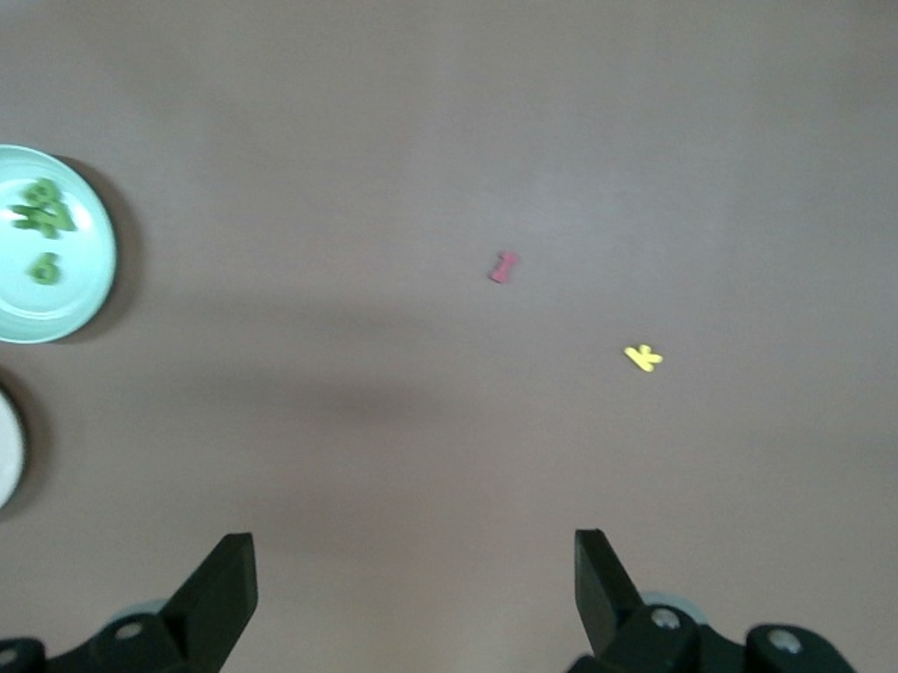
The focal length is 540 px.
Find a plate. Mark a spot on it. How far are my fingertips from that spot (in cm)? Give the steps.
Where the fingertips would meet: at (416, 536), depth: about 16.4 cm
Plate: at (58, 239), depth: about 56.3 cm
Ahead = object depth - fingertip depth = 56.3 - 16.4 = 39.9 cm
Right of the fingertips: about -40.1 cm
Down from the fingertips: about -16.4 cm
Total distance = sqrt(ahead^2 + right^2 + down^2) = sqrt(39.9^2 + (-40.1)^2 + (-16.4)^2) = 58.9 cm
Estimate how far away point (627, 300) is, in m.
0.570
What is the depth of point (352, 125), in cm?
54.8
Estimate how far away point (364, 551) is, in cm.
61.5
